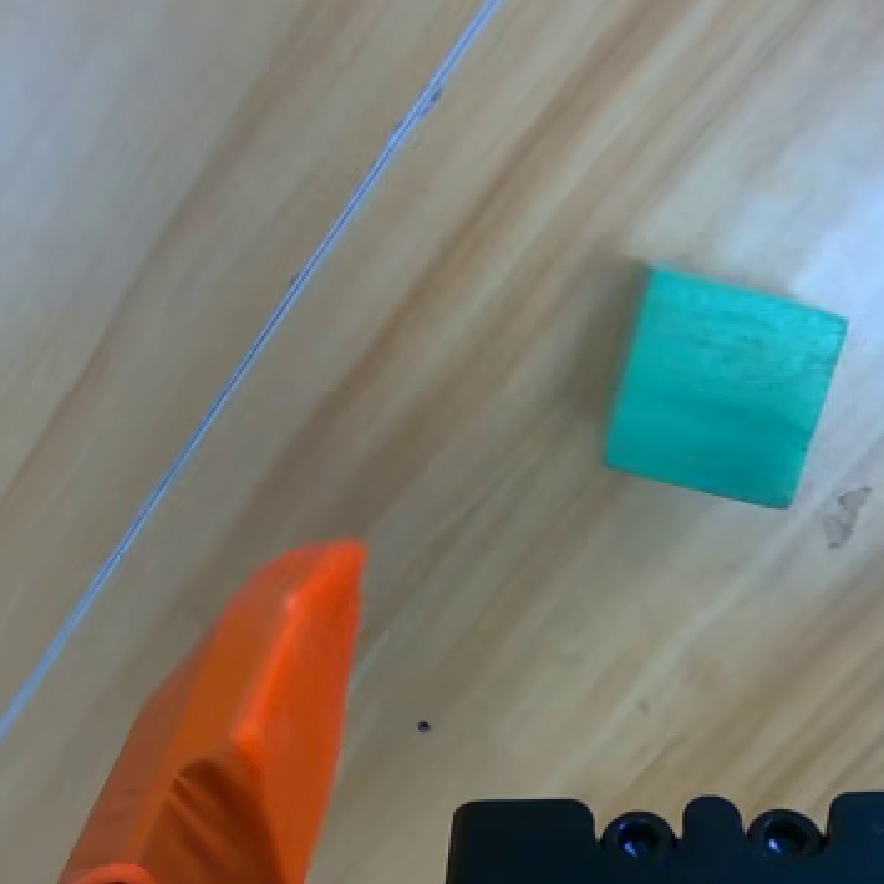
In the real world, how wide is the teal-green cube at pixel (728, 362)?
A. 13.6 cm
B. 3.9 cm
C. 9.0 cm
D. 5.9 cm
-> B. 3.9 cm
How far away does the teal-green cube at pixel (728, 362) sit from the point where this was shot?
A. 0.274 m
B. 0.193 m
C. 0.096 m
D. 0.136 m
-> B. 0.193 m
